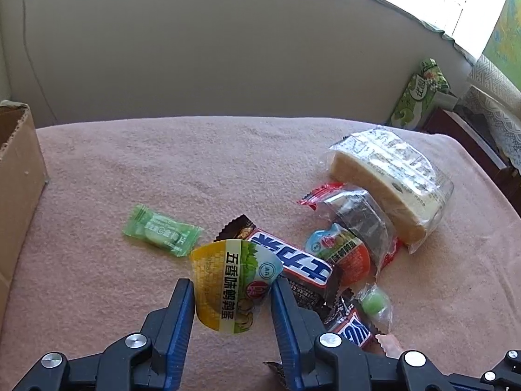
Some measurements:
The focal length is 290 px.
i need the depth for the yellow packet at [234, 272]
Answer in cm. Number only. -> 11.2
width check, the yellow packet at [234, 272] vs 5.3 cm: is it wider
Write 1 for yes and 0 for no. -> 0
Let me know the depth of the pink cloth. Answer in cm. Number only. -> 22.8
If you stretched a string from the yellow packet at [234, 272] straight to the pink cloth at [239, 174], how long would it be? Answer in cm. Number only. -> 12.9
